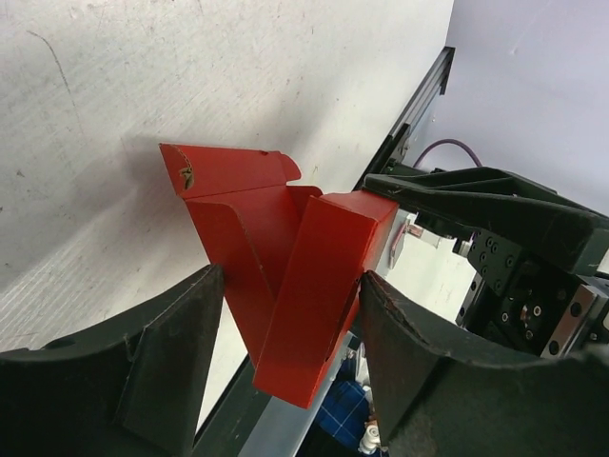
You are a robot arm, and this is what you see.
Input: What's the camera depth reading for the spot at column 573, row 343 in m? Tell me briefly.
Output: Roughly 0.153 m from the viewpoint.
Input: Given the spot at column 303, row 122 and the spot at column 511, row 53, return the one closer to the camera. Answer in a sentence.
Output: The spot at column 303, row 122 is the nearer one.
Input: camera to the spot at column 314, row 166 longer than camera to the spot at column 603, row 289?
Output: Yes
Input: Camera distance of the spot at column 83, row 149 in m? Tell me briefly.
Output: 0.137 m, roughly.
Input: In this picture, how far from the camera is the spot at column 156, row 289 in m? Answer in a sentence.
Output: It's about 0.203 m away.
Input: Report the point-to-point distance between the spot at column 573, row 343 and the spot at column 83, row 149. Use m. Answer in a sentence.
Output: I get 0.208 m.
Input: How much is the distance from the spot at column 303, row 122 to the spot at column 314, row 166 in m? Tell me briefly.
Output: Close to 0.054 m.
